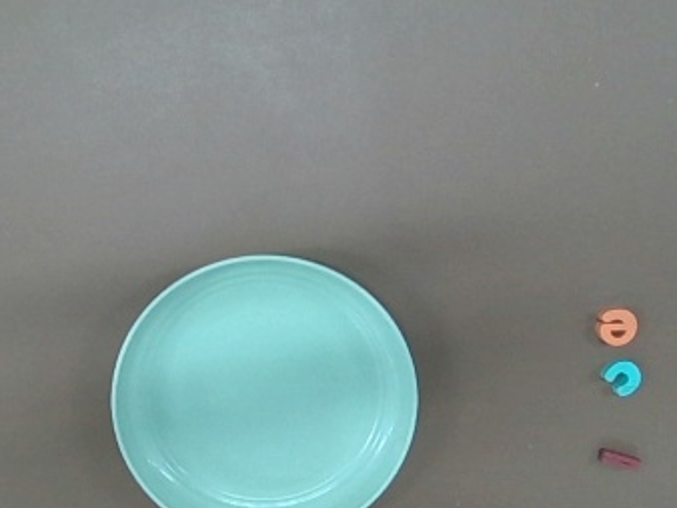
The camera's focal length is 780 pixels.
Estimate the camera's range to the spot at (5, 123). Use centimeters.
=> The spot at (5, 123) sits about 47.6 centimeters away.
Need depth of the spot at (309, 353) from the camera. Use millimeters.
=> About 515 millimeters.
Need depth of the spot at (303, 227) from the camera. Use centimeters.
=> Around 50.8 centimeters.
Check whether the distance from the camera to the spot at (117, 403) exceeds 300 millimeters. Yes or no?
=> Yes.
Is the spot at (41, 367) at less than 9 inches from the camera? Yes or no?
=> No.
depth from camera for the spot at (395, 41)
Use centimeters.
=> Somewhere near 49.6 centimeters.
